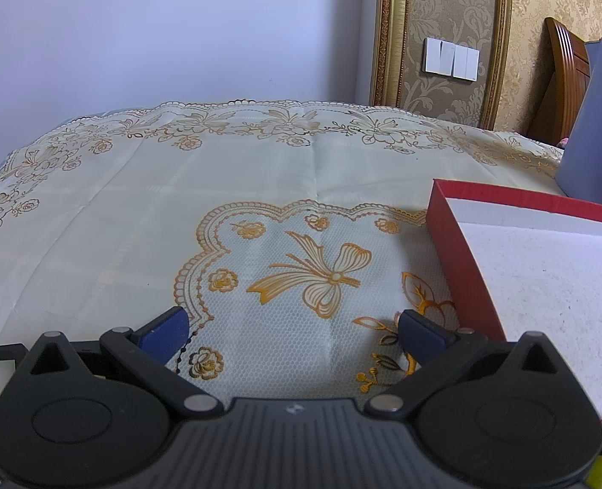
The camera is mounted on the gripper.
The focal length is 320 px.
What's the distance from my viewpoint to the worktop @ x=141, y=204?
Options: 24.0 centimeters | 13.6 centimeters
24.0 centimeters

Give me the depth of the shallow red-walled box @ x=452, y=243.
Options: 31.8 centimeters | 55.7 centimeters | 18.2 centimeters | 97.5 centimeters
18.2 centimeters

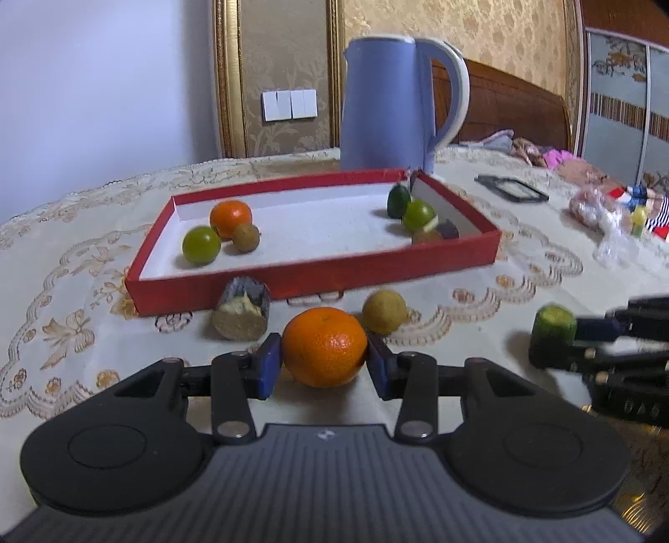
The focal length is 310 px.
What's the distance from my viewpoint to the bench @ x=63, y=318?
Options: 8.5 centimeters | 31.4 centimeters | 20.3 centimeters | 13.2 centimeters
20.3 centimeters

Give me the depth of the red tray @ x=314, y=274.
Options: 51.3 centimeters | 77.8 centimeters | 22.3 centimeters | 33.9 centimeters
22.3 centimeters

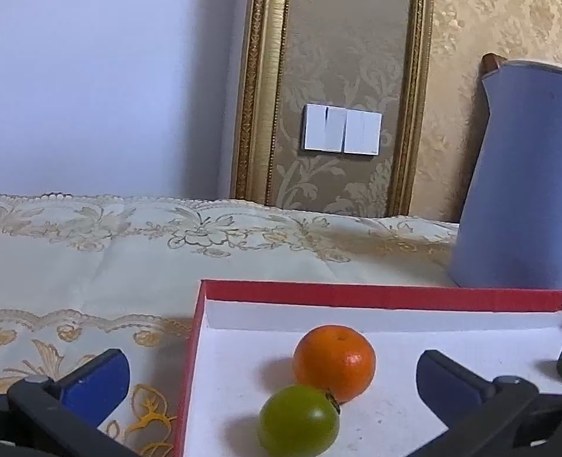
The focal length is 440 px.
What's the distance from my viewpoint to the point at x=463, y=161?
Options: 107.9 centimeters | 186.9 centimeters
107.9 centimeters

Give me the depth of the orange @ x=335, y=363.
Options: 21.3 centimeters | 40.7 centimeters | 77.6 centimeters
21.3 centimeters

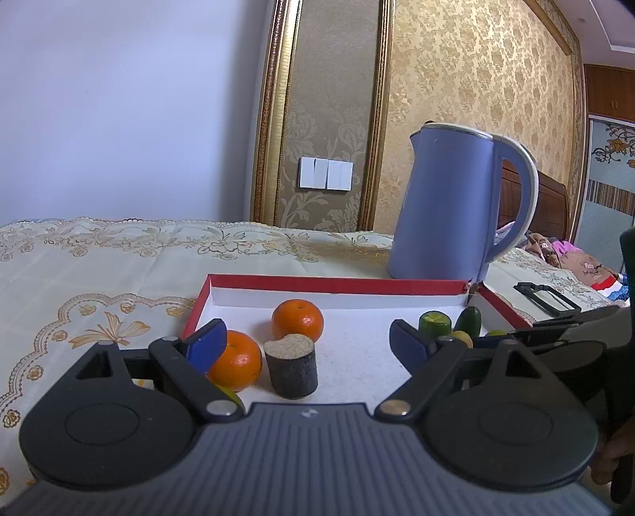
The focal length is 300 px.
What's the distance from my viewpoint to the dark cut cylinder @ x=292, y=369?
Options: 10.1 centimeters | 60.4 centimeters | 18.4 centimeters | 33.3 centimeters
18.4 centimeters

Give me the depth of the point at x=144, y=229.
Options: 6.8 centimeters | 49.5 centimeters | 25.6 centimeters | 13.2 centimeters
49.5 centimeters

